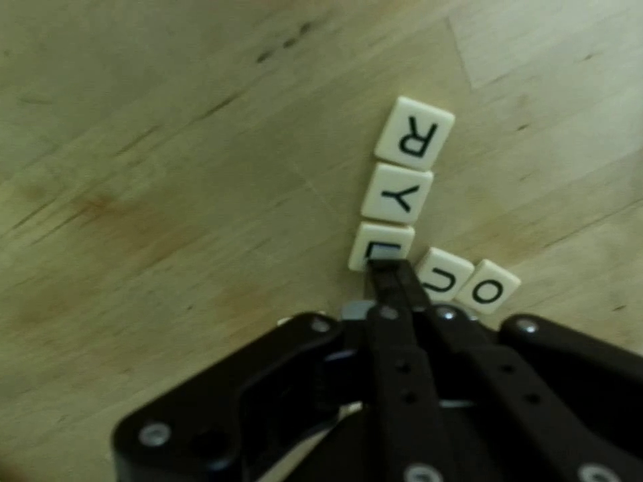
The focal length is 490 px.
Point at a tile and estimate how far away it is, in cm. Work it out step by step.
Location: (416, 129)
Opposite edges: (403, 165), (426, 104)
Size in the image = √((426 - 403)² + (165 - 104)²) = 65 px
True size ≈ 1.8 cm
Distance from the camera = focal length · true size / size in the image = 490 · 1.8 / 65 = 13.6 cm
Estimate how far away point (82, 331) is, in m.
0.179
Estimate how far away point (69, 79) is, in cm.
13.2
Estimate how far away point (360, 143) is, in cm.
15.0
